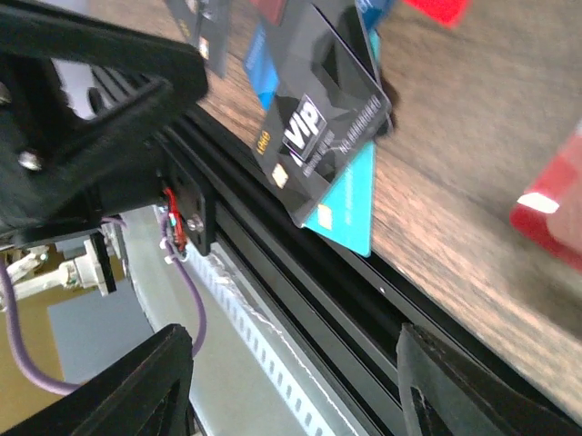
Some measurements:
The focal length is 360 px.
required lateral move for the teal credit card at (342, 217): right
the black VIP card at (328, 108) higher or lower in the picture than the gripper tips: higher
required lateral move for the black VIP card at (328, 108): right
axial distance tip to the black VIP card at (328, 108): 7 cm
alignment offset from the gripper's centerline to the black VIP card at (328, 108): 1 cm right, 5 cm up
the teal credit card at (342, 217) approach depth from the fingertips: 7 cm
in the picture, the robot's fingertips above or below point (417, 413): above
